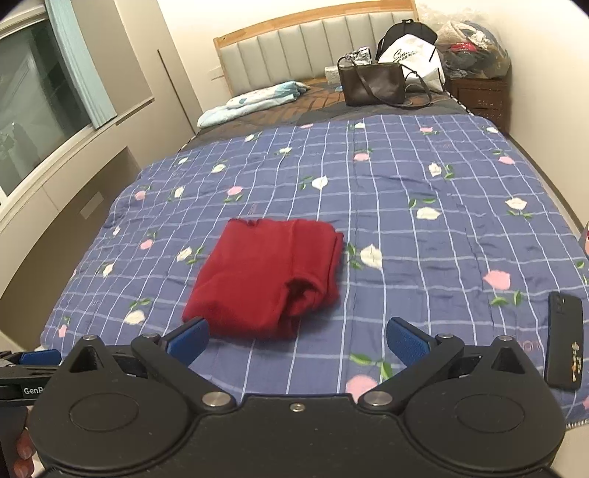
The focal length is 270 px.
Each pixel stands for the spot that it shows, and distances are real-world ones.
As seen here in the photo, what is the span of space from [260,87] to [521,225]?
1927 millimetres

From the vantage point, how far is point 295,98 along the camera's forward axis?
1.402 metres

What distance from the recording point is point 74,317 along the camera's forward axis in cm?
57.5

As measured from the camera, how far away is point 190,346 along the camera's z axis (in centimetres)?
10.5

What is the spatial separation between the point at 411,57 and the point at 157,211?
1.367 m

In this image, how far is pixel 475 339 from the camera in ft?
1.032

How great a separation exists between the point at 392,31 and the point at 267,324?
177.5cm

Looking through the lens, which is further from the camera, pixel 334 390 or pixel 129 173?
pixel 129 173

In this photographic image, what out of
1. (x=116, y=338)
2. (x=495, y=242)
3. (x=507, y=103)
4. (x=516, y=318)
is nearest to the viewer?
(x=516, y=318)

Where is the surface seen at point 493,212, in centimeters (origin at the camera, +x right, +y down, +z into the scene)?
(40.8, -8.5, 46.2)

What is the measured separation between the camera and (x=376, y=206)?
0.567 m

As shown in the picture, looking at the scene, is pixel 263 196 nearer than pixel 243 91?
Yes

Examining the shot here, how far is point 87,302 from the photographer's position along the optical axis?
60.9cm

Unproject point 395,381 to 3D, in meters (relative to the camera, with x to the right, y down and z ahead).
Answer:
(0.025, 0.033, 0.062)

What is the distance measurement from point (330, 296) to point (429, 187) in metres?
0.362

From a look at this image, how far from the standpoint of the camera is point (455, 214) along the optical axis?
1.597 feet

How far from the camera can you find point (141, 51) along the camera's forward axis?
138.4 centimetres
